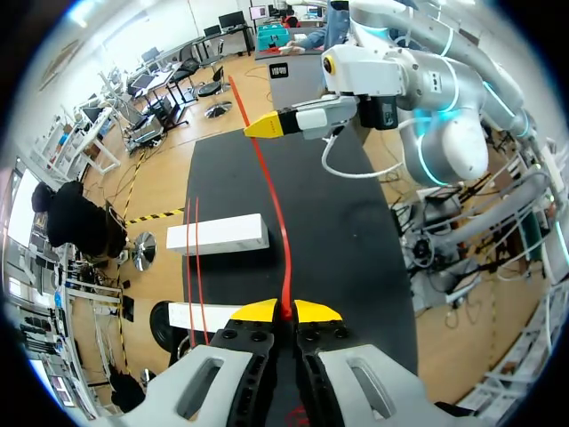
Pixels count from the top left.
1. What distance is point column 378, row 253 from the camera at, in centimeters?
50.9 cm
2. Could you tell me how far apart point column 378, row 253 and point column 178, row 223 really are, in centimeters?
157.1 cm
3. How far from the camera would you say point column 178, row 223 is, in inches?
57.7 in
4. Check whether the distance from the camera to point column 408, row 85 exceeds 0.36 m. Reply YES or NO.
NO
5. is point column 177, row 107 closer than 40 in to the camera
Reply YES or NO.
NO
